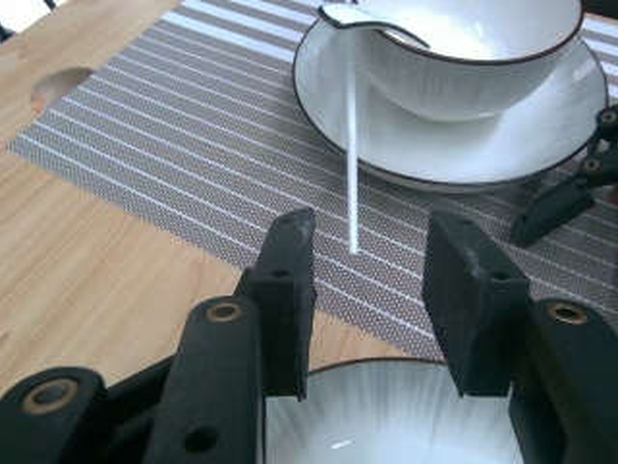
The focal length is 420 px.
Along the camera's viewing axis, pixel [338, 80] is 259 millimeters out.
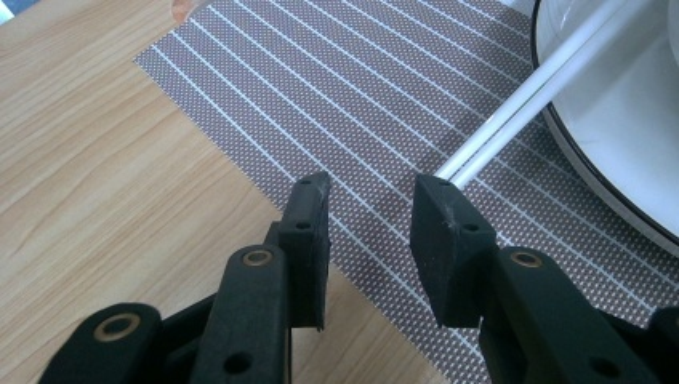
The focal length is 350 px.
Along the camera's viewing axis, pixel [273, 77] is 168 millimeters out.
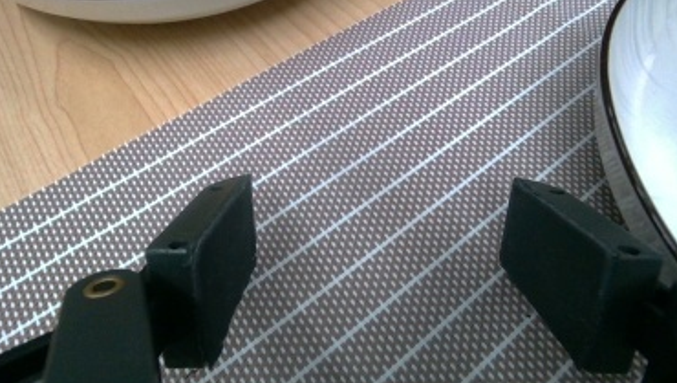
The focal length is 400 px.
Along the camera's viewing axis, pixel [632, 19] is 117 millimeters out.
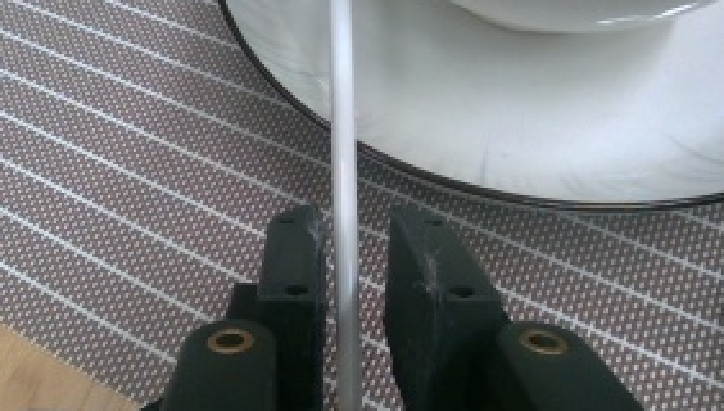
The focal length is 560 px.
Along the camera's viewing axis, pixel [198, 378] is 61 millimeters out.
